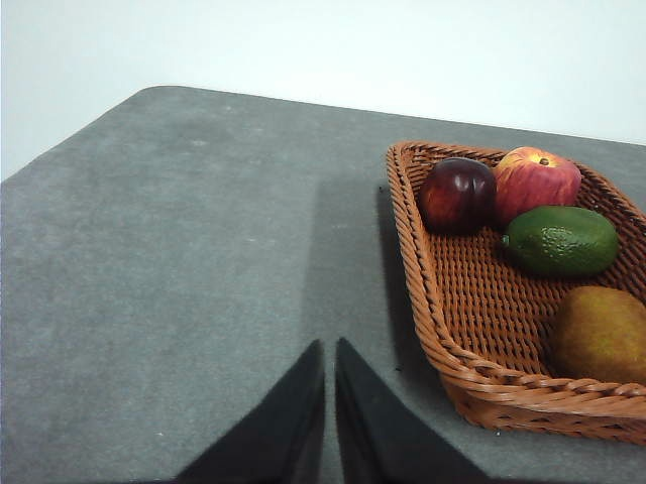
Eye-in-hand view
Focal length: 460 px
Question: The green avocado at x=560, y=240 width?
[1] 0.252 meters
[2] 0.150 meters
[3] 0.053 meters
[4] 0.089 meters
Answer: 3

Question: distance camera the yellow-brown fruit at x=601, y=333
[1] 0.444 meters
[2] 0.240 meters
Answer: 2

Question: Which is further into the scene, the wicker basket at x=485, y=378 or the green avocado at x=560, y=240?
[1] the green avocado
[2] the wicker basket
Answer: 1

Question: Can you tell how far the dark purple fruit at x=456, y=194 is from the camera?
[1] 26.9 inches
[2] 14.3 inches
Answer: 2

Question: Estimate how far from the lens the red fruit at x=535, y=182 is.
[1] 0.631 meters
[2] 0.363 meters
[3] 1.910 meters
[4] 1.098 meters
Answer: 2

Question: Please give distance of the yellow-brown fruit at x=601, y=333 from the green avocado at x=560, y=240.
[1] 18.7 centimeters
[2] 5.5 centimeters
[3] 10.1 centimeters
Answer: 3

